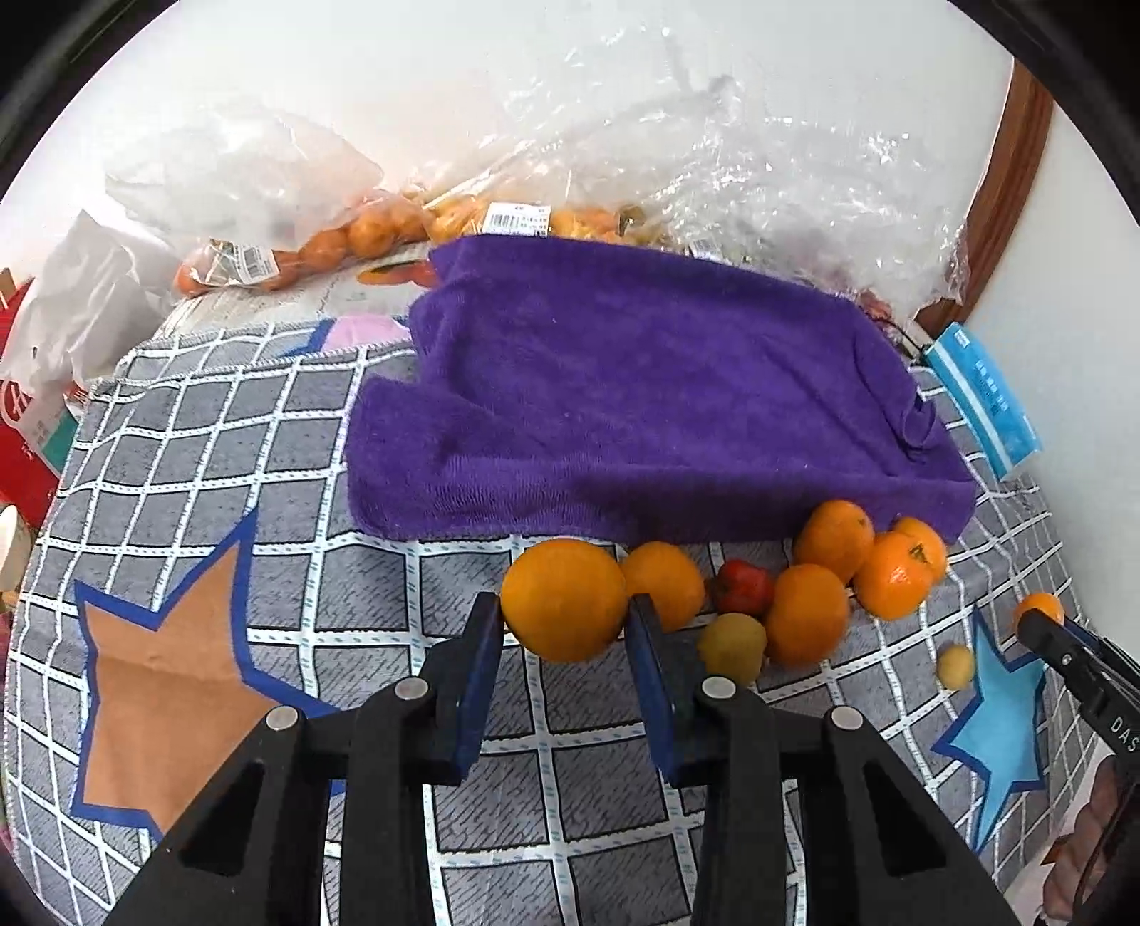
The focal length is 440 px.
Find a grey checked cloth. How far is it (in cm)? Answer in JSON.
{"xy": [563, 824], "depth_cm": 11.2}
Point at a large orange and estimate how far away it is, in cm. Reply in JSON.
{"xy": [563, 599], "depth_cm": 10.6}
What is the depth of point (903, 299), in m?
0.365
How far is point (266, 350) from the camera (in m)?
0.220
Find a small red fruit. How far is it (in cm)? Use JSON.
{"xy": [742, 586], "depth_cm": 15.5}
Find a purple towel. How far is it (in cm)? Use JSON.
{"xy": [596, 390], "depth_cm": 22.4}
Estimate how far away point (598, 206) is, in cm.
31.1
